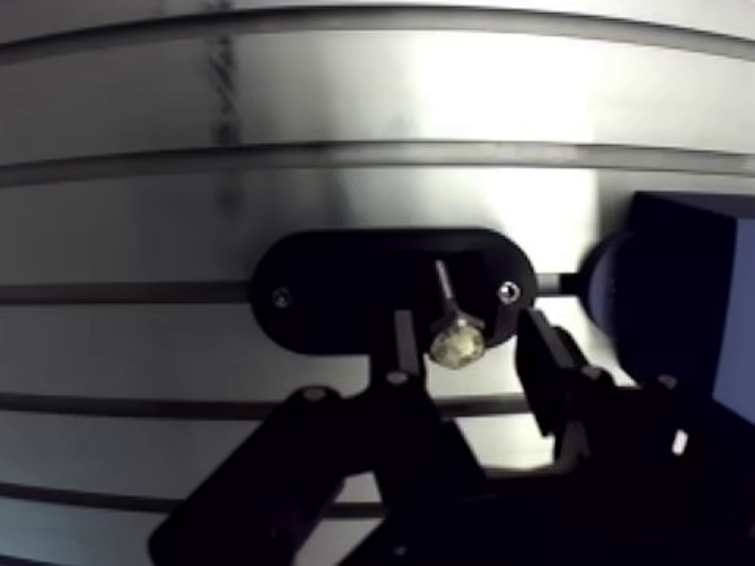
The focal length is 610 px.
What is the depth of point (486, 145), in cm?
21.8
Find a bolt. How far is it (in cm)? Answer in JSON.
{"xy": [508, 291], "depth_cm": 21.6}
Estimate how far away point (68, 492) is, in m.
0.251
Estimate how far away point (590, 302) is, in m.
0.218
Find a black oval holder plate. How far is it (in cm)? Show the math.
Pixel: (338, 275)
Endpoints: (249, 294), (535, 289)
Size in the image = sqrt((535 - 249)**2 + (294 - 289)**2) = 286 px
Real size ~ 10.4 cm
Depth = focal length * real size / size in the image = 610 * 10.4 / 286 = 22.2 cm
